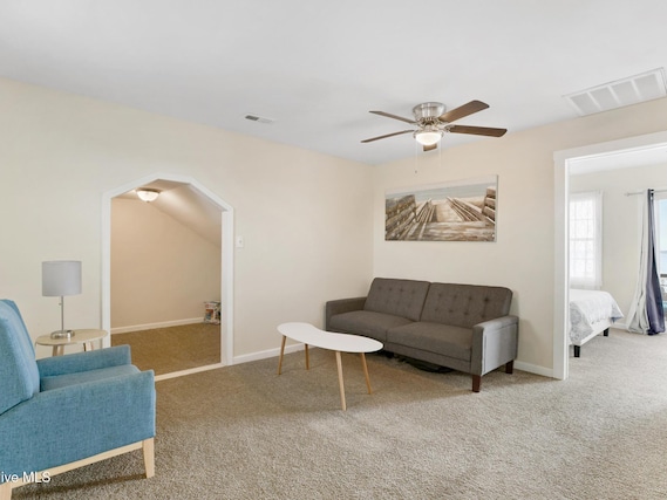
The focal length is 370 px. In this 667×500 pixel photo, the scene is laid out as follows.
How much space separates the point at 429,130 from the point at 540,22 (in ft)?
3.69

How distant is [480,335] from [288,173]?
2.75 metres

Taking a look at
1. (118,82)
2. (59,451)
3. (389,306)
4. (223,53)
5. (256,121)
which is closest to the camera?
(59,451)

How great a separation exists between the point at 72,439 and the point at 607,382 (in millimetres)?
4358

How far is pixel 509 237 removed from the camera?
4103 millimetres

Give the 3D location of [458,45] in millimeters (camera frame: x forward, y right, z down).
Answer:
(2302, 760, -1248)

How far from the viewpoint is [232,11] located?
1.96 m

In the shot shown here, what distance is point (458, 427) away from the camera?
2.70 meters

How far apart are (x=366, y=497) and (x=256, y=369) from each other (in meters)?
2.18

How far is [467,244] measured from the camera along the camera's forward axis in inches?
175

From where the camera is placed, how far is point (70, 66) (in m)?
2.53

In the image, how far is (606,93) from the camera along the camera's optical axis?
3.01m

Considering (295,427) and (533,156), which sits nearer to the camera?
(295,427)

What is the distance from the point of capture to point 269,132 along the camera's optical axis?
13.2 ft

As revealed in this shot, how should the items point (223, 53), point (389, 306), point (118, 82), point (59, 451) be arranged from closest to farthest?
point (59, 451) → point (223, 53) → point (118, 82) → point (389, 306)

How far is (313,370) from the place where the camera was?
384cm

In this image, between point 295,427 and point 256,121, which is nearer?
point 295,427

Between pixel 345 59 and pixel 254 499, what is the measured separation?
103 inches

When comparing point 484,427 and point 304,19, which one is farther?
point 484,427

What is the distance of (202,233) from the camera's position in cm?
609

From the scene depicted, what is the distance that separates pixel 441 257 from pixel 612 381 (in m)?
2.05

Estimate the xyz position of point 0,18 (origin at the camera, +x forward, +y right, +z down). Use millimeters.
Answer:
(1981, -1832, -1277)

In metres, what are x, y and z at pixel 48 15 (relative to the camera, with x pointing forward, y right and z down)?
(1.96, -1.55, -1.27)
